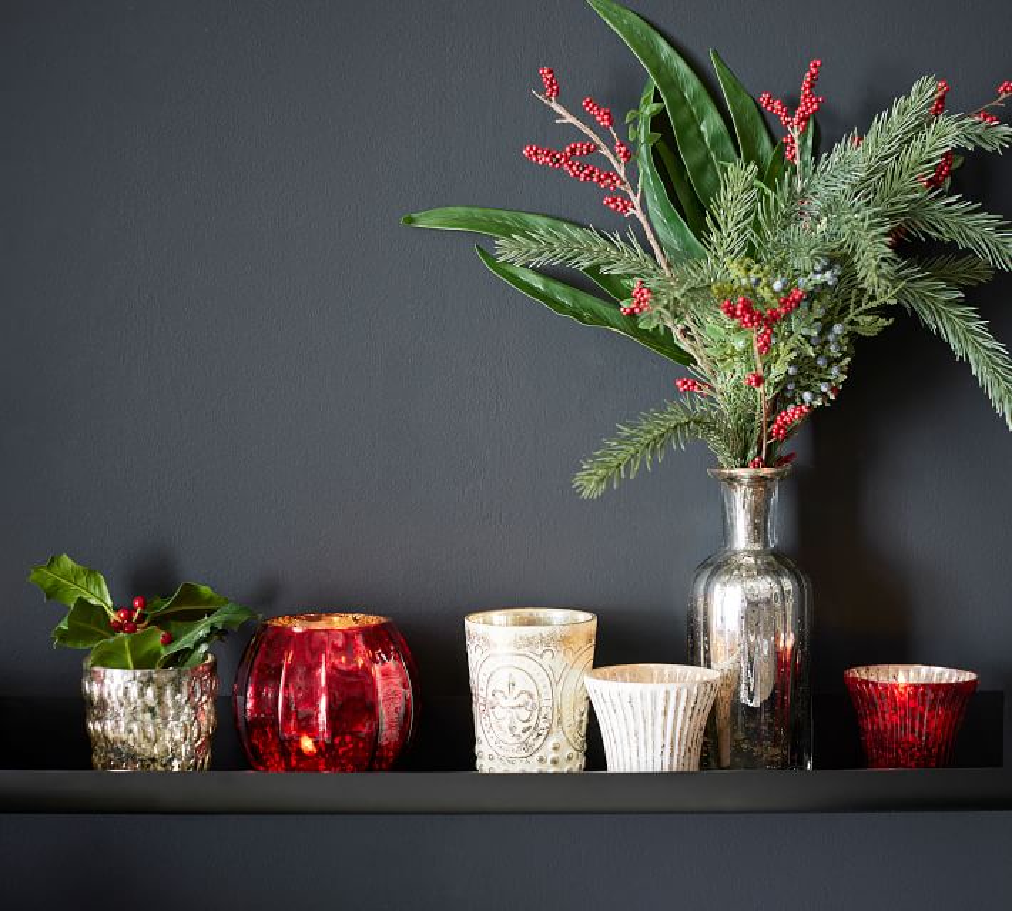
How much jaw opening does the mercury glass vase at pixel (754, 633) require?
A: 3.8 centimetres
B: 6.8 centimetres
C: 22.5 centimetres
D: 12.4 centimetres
B

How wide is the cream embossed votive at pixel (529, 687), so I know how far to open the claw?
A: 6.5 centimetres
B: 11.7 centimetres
A

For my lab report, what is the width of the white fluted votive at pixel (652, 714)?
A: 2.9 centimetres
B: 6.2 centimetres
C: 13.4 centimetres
B

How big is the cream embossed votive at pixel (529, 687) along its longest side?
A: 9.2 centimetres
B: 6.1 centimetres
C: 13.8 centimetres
A

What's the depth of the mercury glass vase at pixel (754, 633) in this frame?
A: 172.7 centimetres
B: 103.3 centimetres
B

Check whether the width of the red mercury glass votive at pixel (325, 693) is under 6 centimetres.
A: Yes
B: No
B

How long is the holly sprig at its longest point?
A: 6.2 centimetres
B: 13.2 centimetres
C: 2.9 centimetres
B

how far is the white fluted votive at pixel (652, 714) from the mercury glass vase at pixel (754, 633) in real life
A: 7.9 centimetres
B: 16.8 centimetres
A

